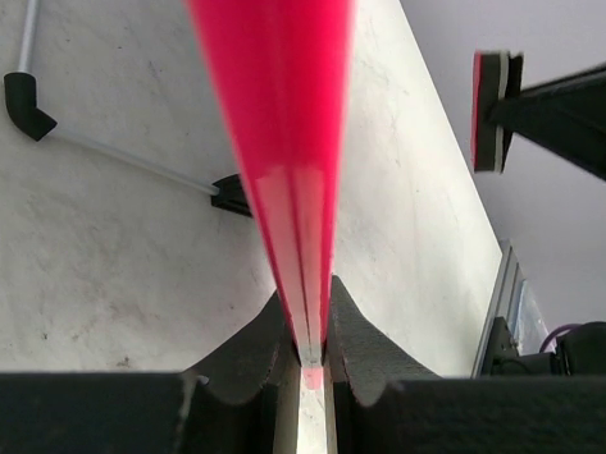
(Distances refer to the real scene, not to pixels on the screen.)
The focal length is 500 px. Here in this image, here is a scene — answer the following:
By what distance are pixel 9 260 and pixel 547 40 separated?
0.691 metres

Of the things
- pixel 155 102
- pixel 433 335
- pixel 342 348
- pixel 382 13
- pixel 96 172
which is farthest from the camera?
pixel 382 13

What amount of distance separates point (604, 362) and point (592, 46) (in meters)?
0.416

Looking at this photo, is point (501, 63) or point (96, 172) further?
point (501, 63)

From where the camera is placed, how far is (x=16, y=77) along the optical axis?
7.37 inches

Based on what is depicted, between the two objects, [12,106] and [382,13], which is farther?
[382,13]

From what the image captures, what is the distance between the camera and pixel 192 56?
28.3 cm

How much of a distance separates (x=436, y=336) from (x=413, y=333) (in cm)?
5.2

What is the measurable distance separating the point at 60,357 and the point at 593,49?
0.707m

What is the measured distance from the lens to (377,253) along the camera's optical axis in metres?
0.406

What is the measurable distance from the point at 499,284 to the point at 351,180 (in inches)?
14.92

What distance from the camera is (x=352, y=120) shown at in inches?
17.31

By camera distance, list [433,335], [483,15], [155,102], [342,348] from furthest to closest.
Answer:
1. [483,15]
2. [433,335]
3. [155,102]
4. [342,348]

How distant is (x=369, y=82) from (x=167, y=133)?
296 mm

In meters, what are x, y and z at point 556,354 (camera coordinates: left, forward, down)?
(-0.259, 0.502, 0.131)

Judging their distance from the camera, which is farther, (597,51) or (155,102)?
(597,51)

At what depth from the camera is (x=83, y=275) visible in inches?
7.67

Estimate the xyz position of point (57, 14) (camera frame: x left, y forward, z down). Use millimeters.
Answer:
(106, 217, -92)

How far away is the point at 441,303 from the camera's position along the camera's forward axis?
0.493m

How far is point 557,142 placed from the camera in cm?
28.0

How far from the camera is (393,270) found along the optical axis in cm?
42.3

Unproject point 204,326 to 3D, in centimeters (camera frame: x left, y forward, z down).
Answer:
(4.6, 23.6, 4.7)

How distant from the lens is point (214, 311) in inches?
9.62
